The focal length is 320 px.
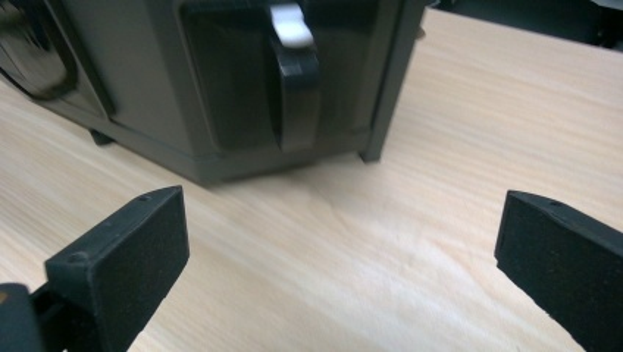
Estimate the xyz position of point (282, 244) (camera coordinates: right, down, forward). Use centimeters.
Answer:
(-1.0, 2.4, 11.3)

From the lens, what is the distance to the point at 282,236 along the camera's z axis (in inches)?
4.53

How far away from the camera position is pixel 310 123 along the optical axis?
3.46 inches

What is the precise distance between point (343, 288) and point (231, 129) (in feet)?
0.205

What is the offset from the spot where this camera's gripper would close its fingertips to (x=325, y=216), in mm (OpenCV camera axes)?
(-3, 9, 9)

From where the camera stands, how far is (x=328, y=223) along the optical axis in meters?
0.119

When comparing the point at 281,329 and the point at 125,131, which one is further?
the point at 125,131

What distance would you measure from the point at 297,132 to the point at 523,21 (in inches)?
34.98

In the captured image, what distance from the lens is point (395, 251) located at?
0.369ft

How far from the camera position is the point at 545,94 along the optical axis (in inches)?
7.18

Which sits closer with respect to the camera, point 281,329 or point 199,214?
point 281,329

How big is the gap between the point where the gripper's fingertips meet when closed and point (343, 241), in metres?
0.017

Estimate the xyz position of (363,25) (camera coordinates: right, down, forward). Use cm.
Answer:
(1.5, -4.3, 9.0)

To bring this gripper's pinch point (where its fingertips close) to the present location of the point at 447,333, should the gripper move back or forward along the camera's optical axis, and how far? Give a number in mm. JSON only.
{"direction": "back", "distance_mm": 18}

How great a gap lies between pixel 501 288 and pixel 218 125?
0.106m

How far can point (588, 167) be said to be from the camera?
0.143m

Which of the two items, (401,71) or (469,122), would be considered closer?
(401,71)

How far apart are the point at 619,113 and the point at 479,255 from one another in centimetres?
13.7

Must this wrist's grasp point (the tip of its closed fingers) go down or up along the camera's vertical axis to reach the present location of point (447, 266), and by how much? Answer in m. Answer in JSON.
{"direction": "down", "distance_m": 0.024}

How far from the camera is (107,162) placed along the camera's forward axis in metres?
0.139

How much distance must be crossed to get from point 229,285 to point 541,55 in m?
0.244

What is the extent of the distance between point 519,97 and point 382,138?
0.343ft

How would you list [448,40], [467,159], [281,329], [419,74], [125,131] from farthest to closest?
[448,40], [419,74], [467,159], [125,131], [281,329]

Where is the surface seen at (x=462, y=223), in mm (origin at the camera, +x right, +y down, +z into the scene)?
(57, 18, 121)

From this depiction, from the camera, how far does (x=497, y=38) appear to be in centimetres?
22.9

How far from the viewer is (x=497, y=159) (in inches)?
5.70

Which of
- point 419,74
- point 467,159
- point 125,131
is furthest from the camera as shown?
point 419,74
